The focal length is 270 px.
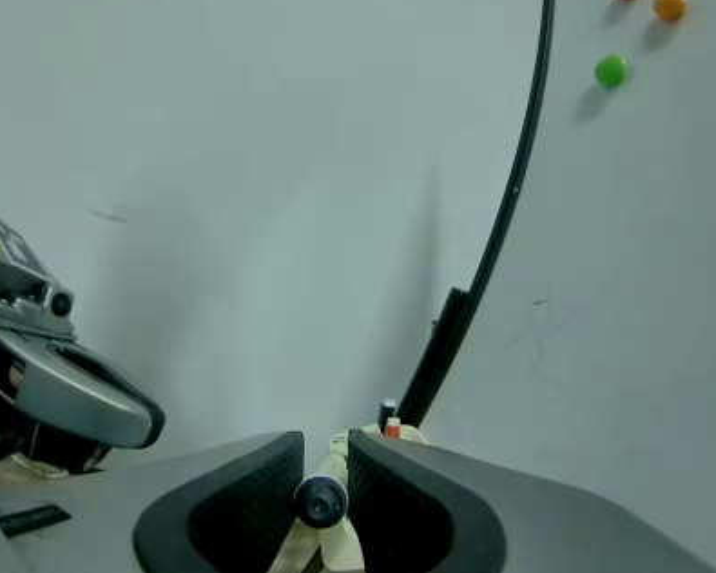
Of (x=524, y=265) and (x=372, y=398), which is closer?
(x=524, y=265)

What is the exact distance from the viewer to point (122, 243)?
20.21 inches

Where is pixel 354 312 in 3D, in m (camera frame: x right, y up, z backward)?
(-0.009, -0.070, -0.730)

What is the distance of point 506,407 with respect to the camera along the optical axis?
0.669ft

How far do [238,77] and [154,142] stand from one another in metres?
0.240

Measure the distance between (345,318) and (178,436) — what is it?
646 millimetres

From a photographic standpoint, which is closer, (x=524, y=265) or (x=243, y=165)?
(x=524, y=265)

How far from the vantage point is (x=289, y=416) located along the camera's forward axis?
2.513 feet

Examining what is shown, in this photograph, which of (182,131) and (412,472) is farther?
(182,131)

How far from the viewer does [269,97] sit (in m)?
0.528

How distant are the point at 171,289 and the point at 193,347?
0.538ft

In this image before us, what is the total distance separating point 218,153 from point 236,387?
60.7cm

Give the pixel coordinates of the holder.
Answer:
[343,552]

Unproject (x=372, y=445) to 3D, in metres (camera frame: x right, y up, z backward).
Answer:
(0.006, -0.058, -0.092)

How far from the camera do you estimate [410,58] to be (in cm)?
58.5

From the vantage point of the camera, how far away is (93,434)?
3.35 inches

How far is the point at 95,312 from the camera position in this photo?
1.728 ft

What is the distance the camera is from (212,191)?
0.551m
